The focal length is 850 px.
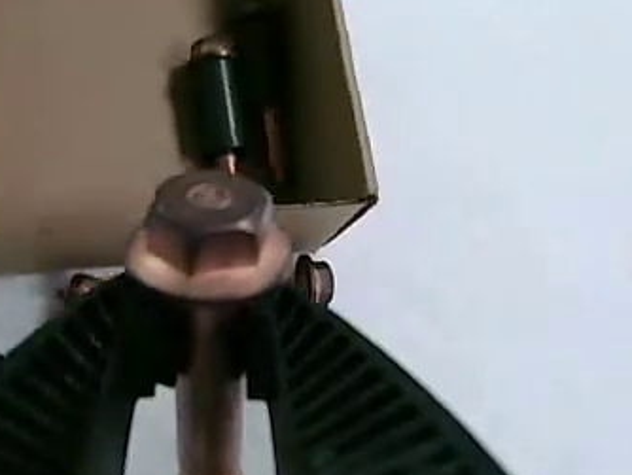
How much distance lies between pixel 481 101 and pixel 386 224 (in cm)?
8.2

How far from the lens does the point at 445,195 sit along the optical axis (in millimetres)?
358

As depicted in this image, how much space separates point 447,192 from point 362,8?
0.093 meters

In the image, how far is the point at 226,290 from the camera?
119 millimetres

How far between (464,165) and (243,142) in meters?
0.102

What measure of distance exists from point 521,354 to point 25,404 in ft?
0.887

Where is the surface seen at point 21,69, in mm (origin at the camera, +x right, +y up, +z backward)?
(-111, 63, -311)

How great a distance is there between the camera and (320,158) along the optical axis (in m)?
0.313

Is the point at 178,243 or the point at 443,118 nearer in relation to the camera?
the point at 178,243

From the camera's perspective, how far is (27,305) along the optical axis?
28.3 cm

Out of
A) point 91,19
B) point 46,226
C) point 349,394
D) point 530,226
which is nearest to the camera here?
point 349,394

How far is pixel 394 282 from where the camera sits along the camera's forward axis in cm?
33.6

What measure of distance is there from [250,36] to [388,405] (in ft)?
0.871

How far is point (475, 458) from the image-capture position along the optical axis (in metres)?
0.093

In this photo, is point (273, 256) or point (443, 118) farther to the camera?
point (443, 118)

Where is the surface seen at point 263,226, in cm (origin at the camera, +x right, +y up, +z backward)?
(-0.8, 0.2, -12.4)

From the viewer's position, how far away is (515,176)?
37.5 centimetres

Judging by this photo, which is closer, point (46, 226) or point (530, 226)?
point (46, 226)

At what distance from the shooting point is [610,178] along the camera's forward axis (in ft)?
1.289

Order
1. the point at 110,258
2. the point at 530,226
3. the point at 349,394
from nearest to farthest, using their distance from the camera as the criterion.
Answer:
1. the point at 349,394
2. the point at 110,258
3. the point at 530,226

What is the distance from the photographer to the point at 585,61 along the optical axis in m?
0.415

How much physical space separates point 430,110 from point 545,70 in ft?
0.228

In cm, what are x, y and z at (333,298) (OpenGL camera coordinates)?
(0.7, -2.3, -32.4)
